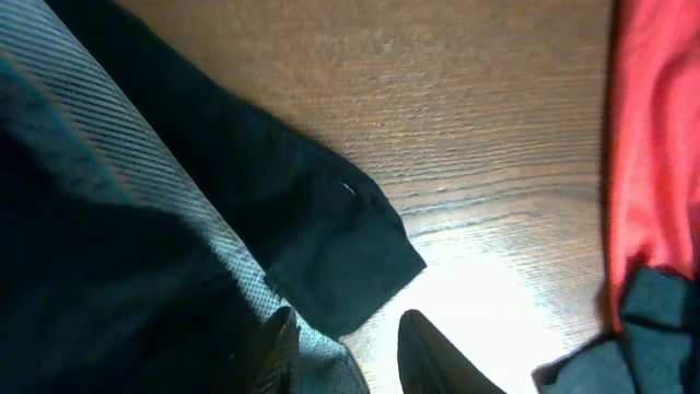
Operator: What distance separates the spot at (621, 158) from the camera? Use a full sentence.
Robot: The image puts the spot at (621, 158) at a depth of 18.8 cm.
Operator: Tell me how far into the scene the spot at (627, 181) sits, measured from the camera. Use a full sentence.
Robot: The depth of the spot at (627, 181) is 19.1 cm.
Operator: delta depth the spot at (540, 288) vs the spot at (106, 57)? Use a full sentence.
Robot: The extra depth of the spot at (540, 288) over the spot at (106, 57) is 4.8 cm.
